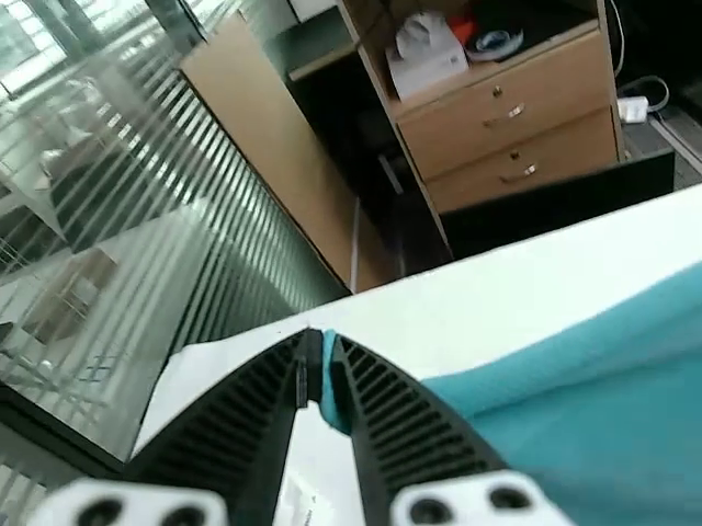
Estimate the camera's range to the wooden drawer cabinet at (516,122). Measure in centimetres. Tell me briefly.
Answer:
The wooden drawer cabinet at (516,122) lies at roughly 138.9 cm from the camera.
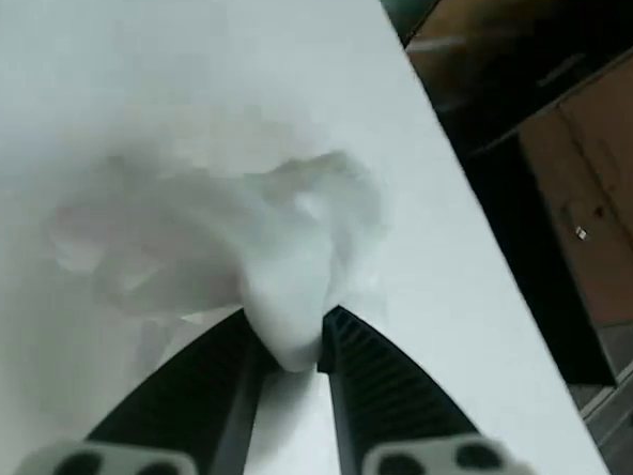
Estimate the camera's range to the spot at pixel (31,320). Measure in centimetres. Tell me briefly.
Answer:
The spot at pixel (31,320) lies at roughly 26.0 cm from the camera.
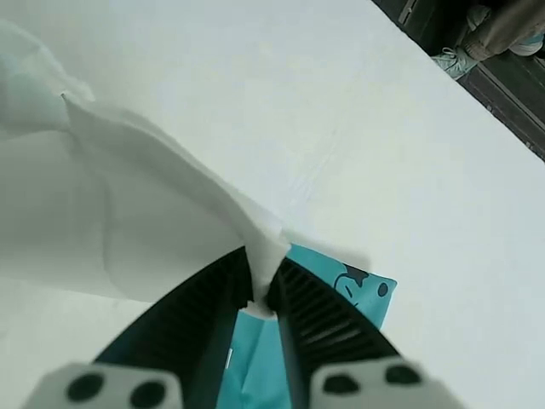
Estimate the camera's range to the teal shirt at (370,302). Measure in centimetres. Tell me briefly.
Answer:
The teal shirt at (370,302) lies at roughly 29.8 cm from the camera.
